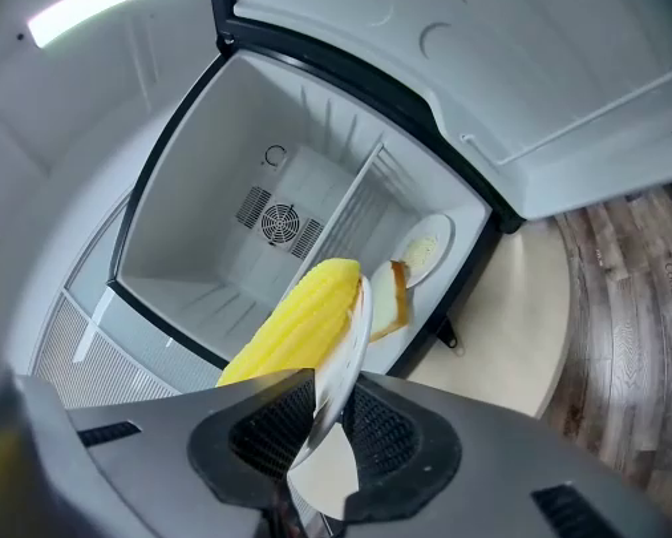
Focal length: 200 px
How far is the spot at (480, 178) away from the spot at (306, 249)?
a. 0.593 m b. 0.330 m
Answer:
b
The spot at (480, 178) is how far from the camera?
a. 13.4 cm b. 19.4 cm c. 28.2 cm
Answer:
b
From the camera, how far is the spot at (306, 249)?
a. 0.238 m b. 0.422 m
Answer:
b
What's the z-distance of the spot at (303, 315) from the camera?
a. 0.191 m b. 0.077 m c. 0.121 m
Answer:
c
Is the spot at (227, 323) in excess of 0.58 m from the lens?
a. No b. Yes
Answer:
a
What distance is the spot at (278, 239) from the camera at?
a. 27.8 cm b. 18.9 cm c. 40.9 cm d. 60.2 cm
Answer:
c
